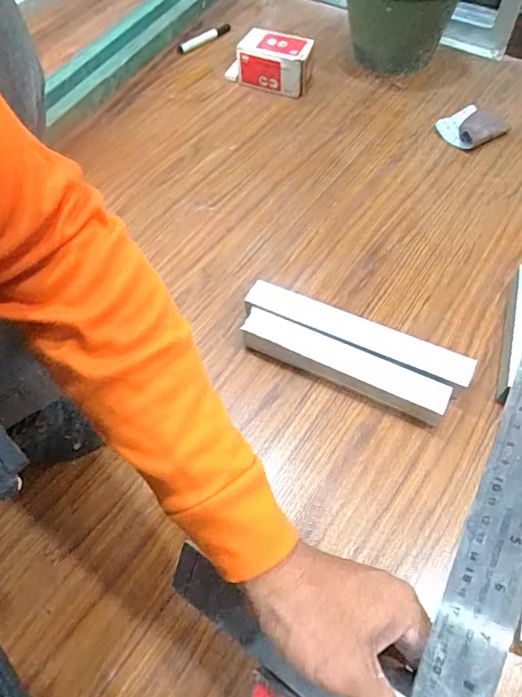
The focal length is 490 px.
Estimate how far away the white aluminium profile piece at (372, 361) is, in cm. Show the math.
Edges: (244, 300), (469, 386)
True size ~ 30.0 cm
Size in pixels = sqrt((469 - 244)**2 + (386 - 300)**2) = 241 px
Distance = focal length * true size / size in pixels = 490 * 30.0 / 241 = 61.0 cm
